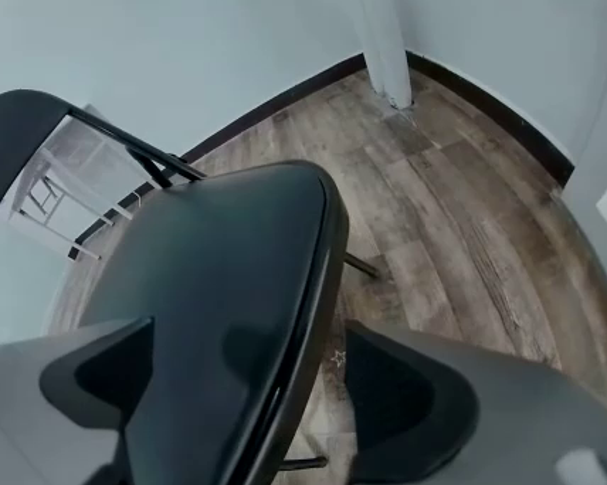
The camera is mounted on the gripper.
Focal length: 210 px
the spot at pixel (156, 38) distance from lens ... 59.8 centimetres
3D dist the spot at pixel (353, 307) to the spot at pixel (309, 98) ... 106.6 centimetres
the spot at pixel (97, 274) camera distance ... 113.7 centimetres
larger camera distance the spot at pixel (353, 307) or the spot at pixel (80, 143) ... the spot at pixel (80, 143)
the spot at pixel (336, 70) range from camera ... 97.2 centimetres
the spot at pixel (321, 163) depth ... 78.3 centimetres
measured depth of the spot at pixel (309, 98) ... 104.1 centimetres
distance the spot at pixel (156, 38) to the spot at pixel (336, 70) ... 95.2 centimetres
